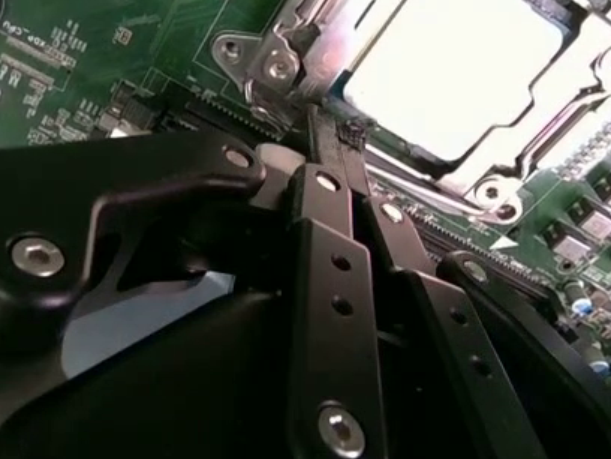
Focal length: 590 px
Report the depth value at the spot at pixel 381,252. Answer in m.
0.11 meters

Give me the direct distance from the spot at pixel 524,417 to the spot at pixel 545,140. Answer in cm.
10 centimeters

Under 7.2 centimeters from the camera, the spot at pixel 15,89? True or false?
false

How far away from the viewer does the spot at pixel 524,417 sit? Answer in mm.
80 millimeters

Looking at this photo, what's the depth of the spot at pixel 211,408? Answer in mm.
69 millimeters

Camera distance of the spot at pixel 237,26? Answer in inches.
6 inches

